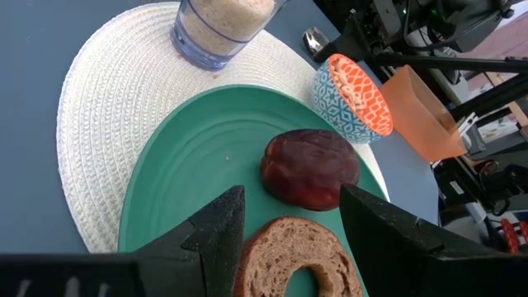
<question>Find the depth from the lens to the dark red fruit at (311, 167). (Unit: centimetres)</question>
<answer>Estimated at 19.9 cm.</answer>
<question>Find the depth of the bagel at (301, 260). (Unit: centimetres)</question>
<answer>Estimated at 18.8 cm.</answer>
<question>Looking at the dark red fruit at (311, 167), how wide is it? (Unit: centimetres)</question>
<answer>Just about 7.7 cm.</answer>
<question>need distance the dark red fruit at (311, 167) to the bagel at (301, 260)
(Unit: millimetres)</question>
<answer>66 mm or so.</answer>
